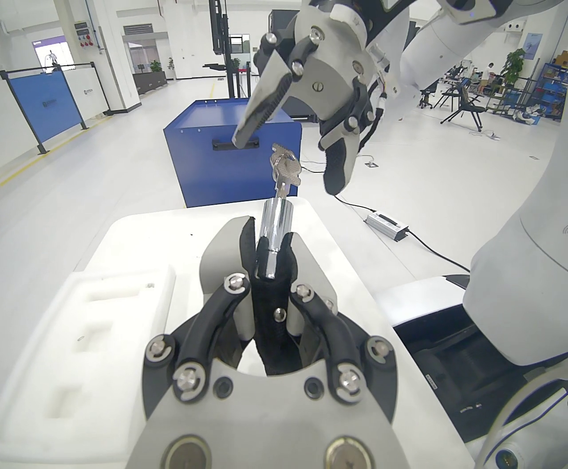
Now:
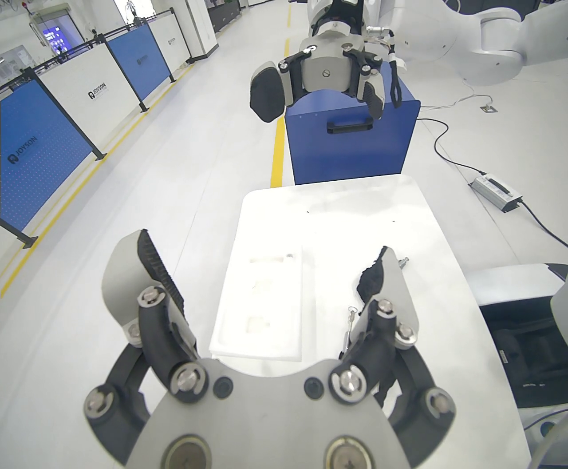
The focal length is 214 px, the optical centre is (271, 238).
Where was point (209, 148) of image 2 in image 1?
[112, 191]
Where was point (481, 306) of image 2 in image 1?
[394, 327]
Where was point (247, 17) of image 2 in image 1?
[174, 87]
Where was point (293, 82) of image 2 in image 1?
moved
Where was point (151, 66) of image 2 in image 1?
[60, 111]
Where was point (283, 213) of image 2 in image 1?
[160, 237]
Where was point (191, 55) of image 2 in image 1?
[109, 107]
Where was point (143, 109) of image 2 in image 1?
[42, 151]
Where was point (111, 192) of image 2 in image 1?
out of view
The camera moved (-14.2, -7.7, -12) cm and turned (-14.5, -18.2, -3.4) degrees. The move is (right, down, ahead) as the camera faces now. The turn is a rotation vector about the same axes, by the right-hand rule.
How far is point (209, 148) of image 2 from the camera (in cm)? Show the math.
Same point in image 1: (112, 191)
Lens distortion: too large to triangulate
Depth by eye ≈ 230.3 cm
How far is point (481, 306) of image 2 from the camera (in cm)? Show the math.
Same point in image 1: (394, 327)
Lens distortion: too large to triangulate
Depth by eye ≈ 64.9 cm
